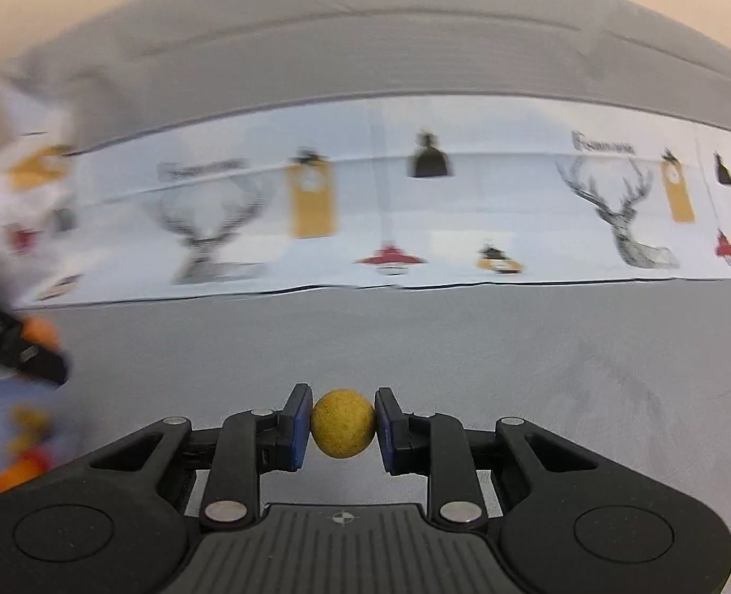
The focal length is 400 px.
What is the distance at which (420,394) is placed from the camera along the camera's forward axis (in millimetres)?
303

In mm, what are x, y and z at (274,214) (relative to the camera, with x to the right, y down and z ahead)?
(-123, -114, 529)

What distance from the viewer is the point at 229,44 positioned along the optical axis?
17.78 inches

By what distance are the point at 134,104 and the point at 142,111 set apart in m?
0.020

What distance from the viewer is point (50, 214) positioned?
0.476 m

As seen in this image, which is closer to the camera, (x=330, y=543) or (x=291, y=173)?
(x=330, y=543)

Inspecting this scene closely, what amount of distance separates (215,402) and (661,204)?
26.83 inches

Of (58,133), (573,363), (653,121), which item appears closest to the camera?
(573,363)

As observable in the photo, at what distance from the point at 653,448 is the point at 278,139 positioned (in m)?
0.544

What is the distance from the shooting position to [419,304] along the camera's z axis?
40.8 centimetres

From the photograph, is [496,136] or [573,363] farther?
[496,136]

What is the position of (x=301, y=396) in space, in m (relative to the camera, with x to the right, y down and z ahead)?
(-0.020, 0.031, 0.121)

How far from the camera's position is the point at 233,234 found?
529mm

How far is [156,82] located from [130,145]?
102mm

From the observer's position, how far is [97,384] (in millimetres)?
305

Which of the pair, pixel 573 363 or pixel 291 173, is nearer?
pixel 573 363

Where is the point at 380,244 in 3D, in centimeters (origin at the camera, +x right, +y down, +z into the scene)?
(1.9, -6.8, 51.4)

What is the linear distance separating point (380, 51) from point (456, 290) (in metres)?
0.335

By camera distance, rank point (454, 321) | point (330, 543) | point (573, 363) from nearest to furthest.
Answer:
point (330, 543) → point (573, 363) → point (454, 321)

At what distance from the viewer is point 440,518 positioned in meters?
0.057

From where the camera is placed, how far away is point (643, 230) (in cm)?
50.4

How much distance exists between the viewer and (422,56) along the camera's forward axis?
1.540 ft

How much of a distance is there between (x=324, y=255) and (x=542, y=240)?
296mm
